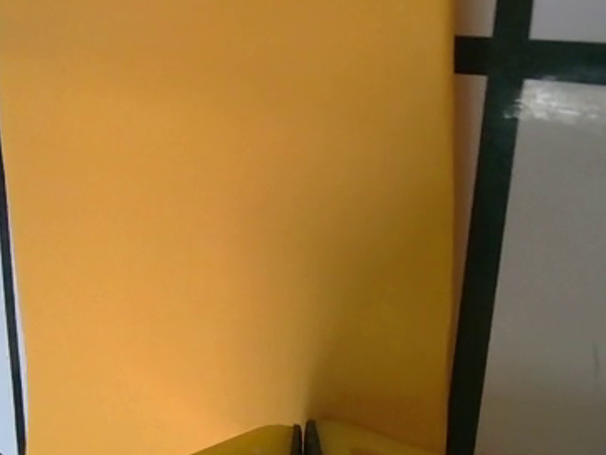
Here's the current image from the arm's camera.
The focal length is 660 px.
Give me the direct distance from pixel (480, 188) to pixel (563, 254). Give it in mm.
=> Approximately 11 millimeters
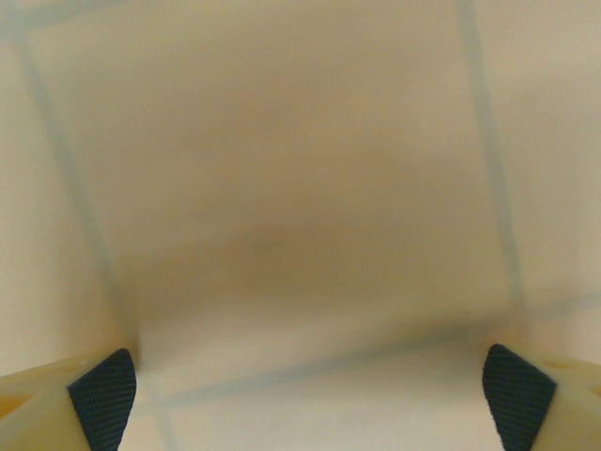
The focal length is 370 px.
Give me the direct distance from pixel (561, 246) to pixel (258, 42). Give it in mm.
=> Approximately 90 millimeters
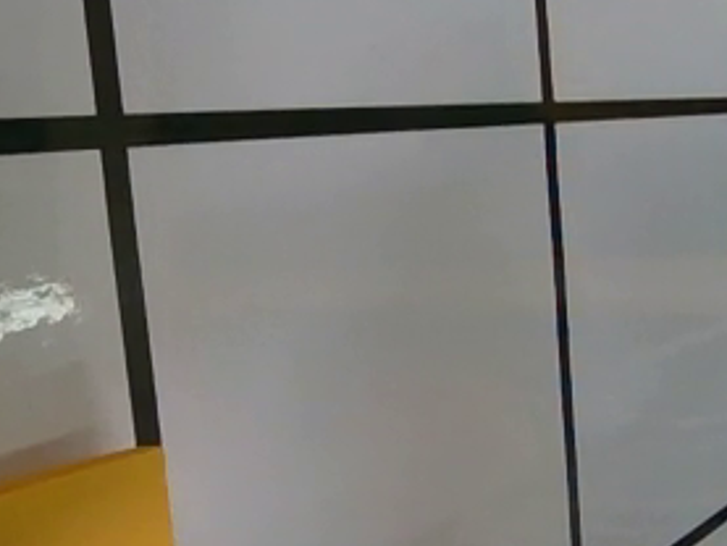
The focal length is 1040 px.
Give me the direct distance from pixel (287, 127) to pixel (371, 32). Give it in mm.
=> Approximately 25 millimeters
